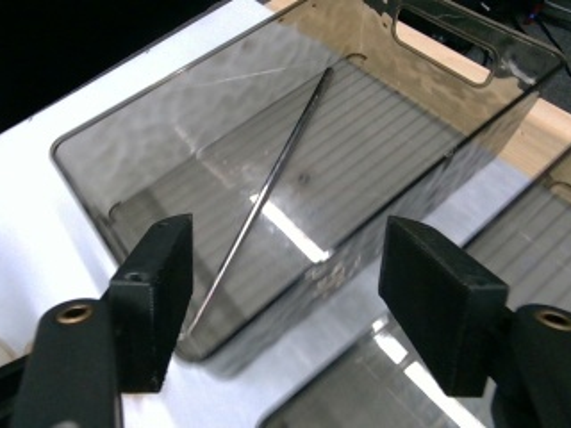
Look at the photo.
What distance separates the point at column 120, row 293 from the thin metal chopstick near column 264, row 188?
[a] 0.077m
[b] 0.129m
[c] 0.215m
[c]

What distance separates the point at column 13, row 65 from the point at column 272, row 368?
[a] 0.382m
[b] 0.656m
[a]

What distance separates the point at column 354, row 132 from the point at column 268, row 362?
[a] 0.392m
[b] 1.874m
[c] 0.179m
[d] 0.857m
[c]

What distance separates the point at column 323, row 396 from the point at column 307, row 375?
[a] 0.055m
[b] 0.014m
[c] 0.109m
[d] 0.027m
[b]

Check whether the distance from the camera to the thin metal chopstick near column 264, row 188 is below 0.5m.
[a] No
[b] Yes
[b]

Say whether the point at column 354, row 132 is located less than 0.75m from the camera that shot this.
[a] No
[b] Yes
[b]

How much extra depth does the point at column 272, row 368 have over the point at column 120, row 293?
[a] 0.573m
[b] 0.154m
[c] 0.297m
[b]

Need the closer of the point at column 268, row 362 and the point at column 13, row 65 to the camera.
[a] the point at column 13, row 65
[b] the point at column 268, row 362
[b]

